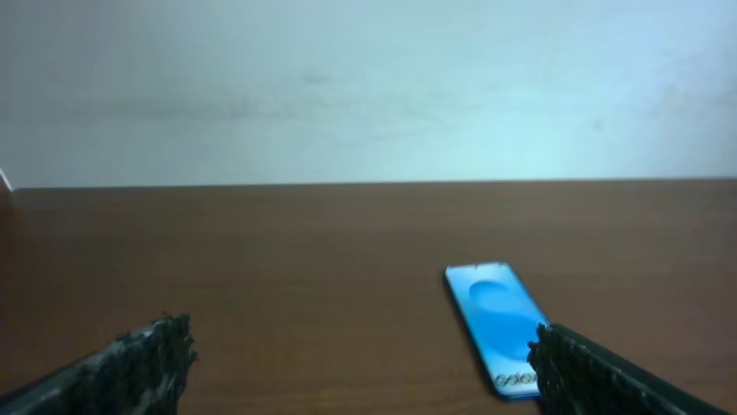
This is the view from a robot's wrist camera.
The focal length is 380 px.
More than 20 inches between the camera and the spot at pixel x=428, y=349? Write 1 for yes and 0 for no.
0

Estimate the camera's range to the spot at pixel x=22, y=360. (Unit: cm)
roughly 31.7 centimetres

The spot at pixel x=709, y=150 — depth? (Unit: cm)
roughly 62.9 centimetres

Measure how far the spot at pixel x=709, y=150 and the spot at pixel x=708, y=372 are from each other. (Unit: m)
roughly 0.500 metres

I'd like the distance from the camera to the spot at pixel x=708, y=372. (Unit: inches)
roughly 12.0 inches

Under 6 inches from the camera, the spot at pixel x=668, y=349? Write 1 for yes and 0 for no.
0

